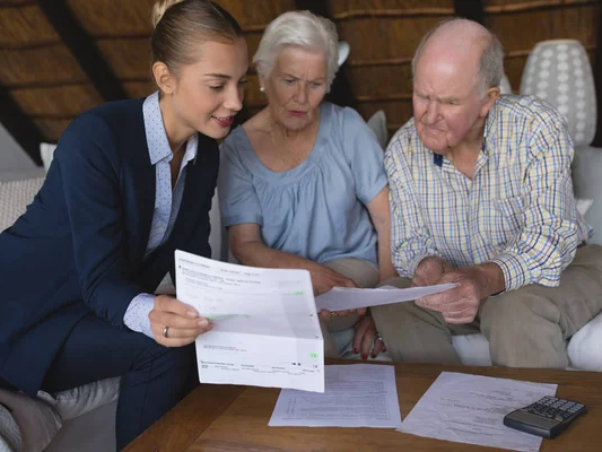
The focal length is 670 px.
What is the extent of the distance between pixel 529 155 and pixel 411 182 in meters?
0.34

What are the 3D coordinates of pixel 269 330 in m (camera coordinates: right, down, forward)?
(-0.06, 0.19, 1.22)

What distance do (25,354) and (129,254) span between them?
0.30 m

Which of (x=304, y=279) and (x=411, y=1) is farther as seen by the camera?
(x=411, y=1)

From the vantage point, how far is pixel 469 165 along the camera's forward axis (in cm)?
193

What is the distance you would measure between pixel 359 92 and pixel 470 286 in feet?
9.22

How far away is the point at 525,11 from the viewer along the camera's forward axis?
140 inches

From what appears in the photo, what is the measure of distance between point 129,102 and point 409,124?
855 millimetres

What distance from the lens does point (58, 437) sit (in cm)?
166

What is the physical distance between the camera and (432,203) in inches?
76.9

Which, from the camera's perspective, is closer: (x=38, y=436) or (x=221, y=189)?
(x=38, y=436)

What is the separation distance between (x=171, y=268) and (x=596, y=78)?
3008 millimetres

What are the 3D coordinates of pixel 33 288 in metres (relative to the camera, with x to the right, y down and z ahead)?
(-0.60, 0.14, 1.50)

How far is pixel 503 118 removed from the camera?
1.86m

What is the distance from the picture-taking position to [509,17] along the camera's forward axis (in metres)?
3.60

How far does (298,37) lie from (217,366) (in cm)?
114

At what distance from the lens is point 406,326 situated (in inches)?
73.5

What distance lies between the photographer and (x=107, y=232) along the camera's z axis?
140 cm

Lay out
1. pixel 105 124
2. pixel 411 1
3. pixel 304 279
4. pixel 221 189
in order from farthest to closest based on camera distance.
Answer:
pixel 411 1 → pixel 221 189 → pixel 105 124 → pixel 304 279

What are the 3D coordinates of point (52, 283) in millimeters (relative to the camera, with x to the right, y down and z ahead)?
(-557, 128, 1515)

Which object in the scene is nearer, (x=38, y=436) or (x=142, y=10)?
(x=38, y=436)

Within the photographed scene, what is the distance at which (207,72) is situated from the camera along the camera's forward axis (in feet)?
4.81

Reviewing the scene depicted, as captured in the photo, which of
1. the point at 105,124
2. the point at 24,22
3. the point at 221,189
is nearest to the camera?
the point at 105,124
